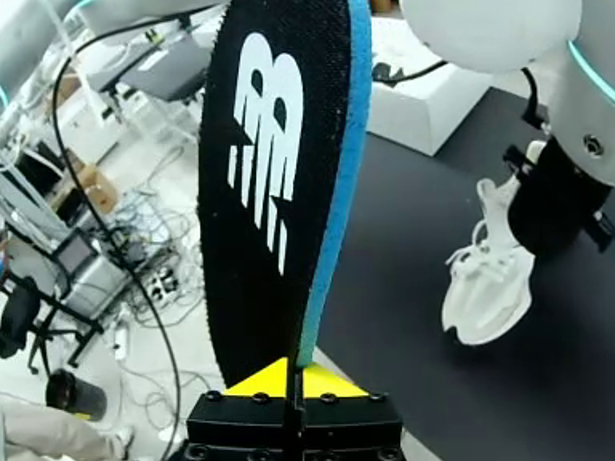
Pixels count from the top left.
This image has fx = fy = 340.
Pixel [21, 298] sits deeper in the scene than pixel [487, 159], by 38.3 inches.
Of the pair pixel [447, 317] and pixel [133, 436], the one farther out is pixel [133, 436].
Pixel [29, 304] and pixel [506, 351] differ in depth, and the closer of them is pixel [506, 351].
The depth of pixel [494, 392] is 14.3 inches.
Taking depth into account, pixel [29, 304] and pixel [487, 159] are 90.3 inches apart.
